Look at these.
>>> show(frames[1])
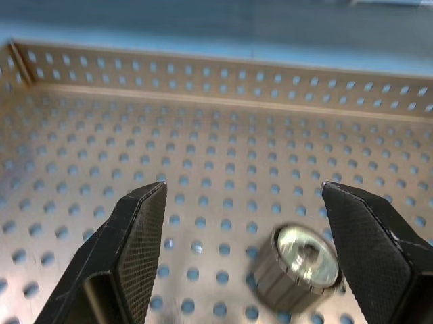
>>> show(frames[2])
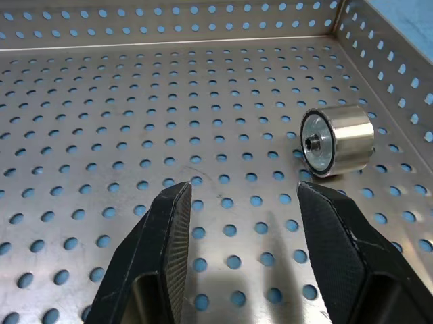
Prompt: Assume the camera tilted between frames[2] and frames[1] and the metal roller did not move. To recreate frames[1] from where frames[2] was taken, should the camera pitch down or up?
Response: up

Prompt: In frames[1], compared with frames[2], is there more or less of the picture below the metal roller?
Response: less

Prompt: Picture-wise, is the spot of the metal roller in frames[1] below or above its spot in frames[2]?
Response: below

